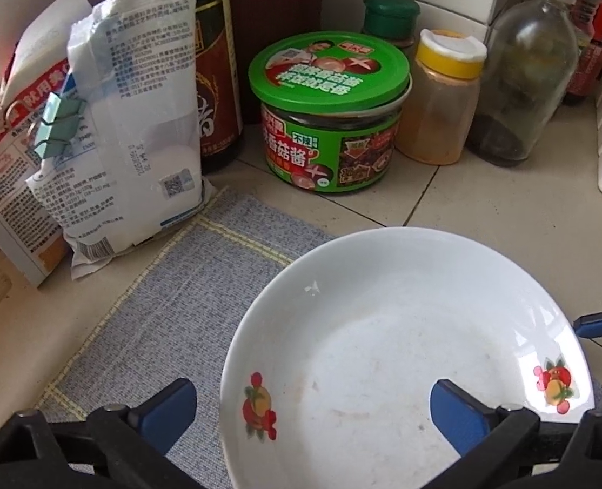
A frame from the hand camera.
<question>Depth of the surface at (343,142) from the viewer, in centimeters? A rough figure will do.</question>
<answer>Roughly 24 cm</answer>
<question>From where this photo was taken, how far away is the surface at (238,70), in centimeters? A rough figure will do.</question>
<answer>Roughly 26 cm</answer>
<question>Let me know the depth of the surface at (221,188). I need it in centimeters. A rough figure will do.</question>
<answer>Roughly 28 cm</answer>
